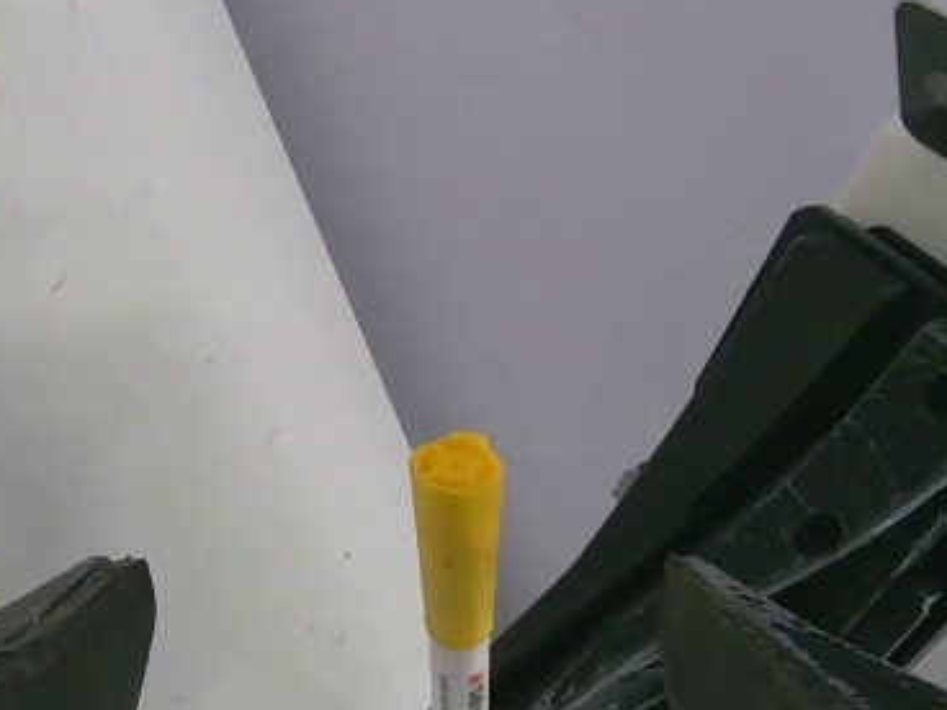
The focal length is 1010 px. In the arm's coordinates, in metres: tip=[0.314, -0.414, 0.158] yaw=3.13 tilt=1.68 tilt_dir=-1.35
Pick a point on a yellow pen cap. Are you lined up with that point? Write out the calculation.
Yellow pen cap: pixel (456, 472)
Where the gripper would land if lowered straight down: (398, 577)
Error right in the image: about -0.014 m (measured parallel to the ground, though from here the point appears right of the landing spot)
Error up in the image: about 0.001 m
Image right, in the arm's axes = (cos(yaw), sin(yaw)) = (cos(3.13), sin(3.13)) = (-1.000, 0.012)
Image up, in the arm's axes = (-sin(yaw), cos(yaw)) = (-0.012, -1.000)
Move = error right * image right + error up * image up = -0.014 * (-1.000, 0.012) + 0.001 * (-0.012, -1.000) = (0.014, -0.001) m
Goal = tip + move = (0.314, -0.414) + (0.014, -0.001) = (0.328, -0.415) m
Distance to move = sqrt(0.014^2 + (-0.001)^2) = 0.014 m
Lined up (within 0.02 m)? 0.014 < 0.02, so yes
